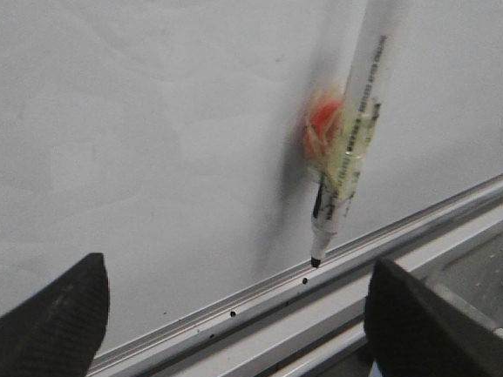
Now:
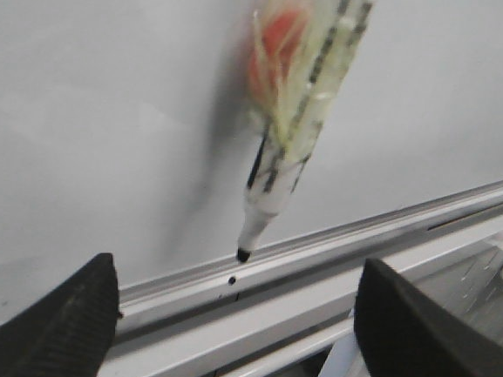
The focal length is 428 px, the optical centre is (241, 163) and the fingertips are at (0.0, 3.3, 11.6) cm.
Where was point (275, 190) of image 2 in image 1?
[334, 218]
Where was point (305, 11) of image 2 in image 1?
[338, 108]
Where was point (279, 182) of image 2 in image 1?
[336, 212]
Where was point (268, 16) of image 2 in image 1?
[313, 112]
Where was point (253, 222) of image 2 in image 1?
[321, 240]
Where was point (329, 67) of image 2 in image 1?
[359, 140]
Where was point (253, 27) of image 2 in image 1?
[304, 120]
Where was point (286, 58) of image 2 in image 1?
[330, 137]
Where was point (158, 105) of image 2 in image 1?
[245, 175]
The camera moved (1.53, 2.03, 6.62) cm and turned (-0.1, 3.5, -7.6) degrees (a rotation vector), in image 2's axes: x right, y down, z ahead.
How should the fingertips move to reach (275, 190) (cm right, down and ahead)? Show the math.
In image 1: (334, 218)
Lens distortion: small
Without the rotation = (334, 218) rotated by (0.1, -3.5, 7.6) degrees = (299, 227)
Parallax in y = 227 - 190 = 37 px
Pixels from centre = 227 - 163 = 64 px
Depth = (focal length · move down - pixels from centre · move ahead) / parallax = (428 · 2.03 - 64 · 6.62) / 37 = (868.84 - 423.68) / 37 = 445.16 / 37 = 12.0 cm
Right of the camera = (x - centre x) · depth / focal length = (275 - 241) · 12.0 / 428 = 1.0 cm
Down from the camera = (y - centre y) · depth / focal length = (190 - 163) · 12.0 / 428 = 0.8 cm
Offset = (right, down, depth) - fingertips = (1.0, 0.8, 12.0) - (0.0, 3.3, 11.6) = (1.0, -2.5, 0.4) cm
If I closed now, would that point be between the fingertips? no
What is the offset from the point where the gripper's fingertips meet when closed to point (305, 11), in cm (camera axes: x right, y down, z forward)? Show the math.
In image 1: (338, 108)
Lens distortion: small
Without the rotation = (338, 108) rotated by (0.1, -3.5, 7.6) degrees = (317, 119)
Parallax in y = 119 - 11 = 108 px
Pixels from centre = 119 - 163 = -44 px
Depth = (focal length · move down - pixels from centre · move ahead) / parallax = (428 · 2.03 - (-44) · 6.62) / 108 = (868.84 - (-291.28)) / 108 = 1160.12 / 108 = 10.7 cm
Right of the camera = (x - centre x) · depth / focal length = (305 - 241) · 10.7 / 428 = 1.6 cm
Down from the camera = (y - centre y) · depth / focal length = (11 - 163) · 10.7 / 428 = -3.8 cm
Offset = (right, down, depth) - fingertips = (1.6, -3.8, 10.7) - (0.0, 3.3, 11.6) = (1.6, -7.1, -0.9) cm
If I closed now, would that point be between the fingertips? no
